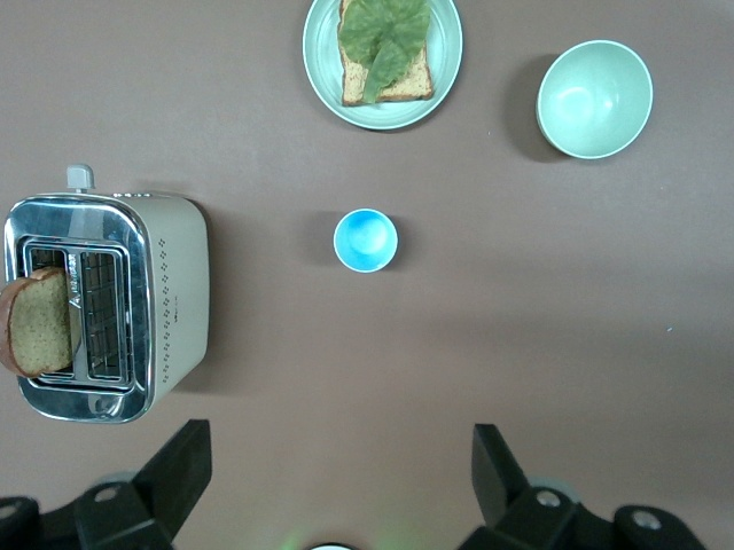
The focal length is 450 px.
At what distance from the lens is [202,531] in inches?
28.24

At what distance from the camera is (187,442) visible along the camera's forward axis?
0.132 m

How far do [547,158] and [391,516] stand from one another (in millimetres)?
586

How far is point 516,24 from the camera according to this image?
563 mm

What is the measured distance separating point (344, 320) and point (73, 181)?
1.211ft

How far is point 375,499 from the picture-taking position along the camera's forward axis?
0.697 m

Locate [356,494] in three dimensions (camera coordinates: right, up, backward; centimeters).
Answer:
(-2.3, -33.8, -69.6)

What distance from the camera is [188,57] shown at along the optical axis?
0.581 meters

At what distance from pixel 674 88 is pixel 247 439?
77.5cm

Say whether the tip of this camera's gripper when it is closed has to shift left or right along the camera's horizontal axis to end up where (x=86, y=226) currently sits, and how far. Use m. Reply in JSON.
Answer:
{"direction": "left", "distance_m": 0.273}

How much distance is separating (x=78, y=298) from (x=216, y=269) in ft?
0.640

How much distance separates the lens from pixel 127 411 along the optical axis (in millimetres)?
484

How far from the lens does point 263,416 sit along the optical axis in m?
0.676

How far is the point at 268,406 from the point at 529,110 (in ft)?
1.833

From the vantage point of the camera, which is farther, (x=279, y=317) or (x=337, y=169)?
(x=279, y=317)

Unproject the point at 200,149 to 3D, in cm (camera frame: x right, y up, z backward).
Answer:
(-23.3, 17.8, -60.4)

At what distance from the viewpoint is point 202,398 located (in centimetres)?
67.3

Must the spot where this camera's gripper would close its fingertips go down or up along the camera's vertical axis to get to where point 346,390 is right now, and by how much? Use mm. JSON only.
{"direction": "down", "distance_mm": 102}

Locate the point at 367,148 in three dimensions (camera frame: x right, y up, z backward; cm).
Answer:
(-0.4, 17.7, -59.8)

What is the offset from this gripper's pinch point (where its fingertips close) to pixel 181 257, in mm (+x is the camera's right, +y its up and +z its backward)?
(-214, 89, -362)

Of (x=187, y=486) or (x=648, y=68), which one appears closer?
(x=187, y=486)

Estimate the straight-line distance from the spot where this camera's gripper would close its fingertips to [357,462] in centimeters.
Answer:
56.6

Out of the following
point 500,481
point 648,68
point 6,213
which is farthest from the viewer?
point 6,213

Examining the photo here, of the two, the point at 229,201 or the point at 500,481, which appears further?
the point at 229,201

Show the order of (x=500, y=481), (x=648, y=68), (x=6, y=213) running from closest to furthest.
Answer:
(x=500, y=481)
(x=648, y=68)
(x=6, y=213)

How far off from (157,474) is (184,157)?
57.3 centimetres

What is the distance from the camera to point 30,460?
0.702m
